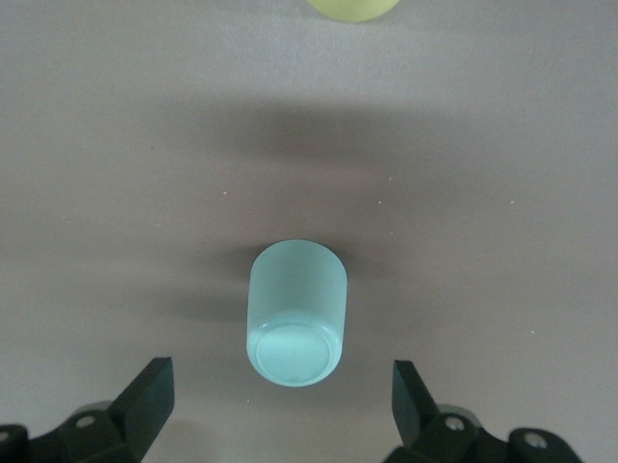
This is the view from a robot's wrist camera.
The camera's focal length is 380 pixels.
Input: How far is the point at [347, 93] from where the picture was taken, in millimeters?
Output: Roughly 240 millimeters
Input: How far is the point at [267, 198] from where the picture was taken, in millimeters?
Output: Roughly 269 millimeters
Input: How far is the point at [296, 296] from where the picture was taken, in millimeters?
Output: Roughly 226 millimeters
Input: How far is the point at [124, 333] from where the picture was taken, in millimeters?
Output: Roughly 319 millimeters
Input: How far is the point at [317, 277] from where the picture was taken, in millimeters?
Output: Roughly 248 millimeters
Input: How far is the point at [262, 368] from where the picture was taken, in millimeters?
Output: Roughly 224 millimeters
